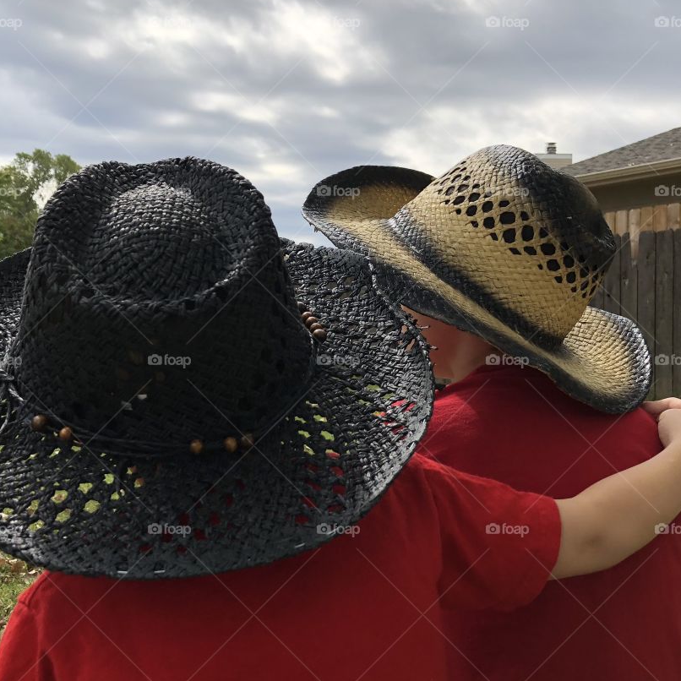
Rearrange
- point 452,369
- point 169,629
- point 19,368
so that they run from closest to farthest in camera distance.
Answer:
point 169,629 < point 19,368 < point 452,369

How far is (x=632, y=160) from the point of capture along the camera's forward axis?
51.0ft

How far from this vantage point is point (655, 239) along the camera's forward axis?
8569mm

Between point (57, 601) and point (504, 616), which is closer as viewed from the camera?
point (57, 601)

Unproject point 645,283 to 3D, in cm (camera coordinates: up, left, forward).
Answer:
(67, -357, 875)

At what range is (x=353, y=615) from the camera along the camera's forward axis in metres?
1.06

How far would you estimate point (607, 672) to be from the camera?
1.60 metres

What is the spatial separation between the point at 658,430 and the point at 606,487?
417 mm

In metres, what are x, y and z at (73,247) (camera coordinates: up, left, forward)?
(0.14, 0.40, 1.09)

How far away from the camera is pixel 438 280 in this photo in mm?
1771

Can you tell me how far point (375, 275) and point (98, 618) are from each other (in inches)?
37.7

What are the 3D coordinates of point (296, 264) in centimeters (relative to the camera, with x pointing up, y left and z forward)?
(17, 10, 168)

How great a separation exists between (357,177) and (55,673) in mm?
1827

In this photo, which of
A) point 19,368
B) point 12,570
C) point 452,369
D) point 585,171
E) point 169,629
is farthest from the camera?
point 585,171

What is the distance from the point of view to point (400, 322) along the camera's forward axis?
1.46m

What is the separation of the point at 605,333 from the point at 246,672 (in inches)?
67.5

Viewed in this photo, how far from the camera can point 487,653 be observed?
1.64m

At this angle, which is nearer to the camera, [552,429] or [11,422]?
[11,422]

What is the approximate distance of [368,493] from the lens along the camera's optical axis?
3.55 ft

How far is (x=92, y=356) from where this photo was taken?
3.40 feet

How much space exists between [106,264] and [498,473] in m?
0.98

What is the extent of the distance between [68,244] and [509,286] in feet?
3.47
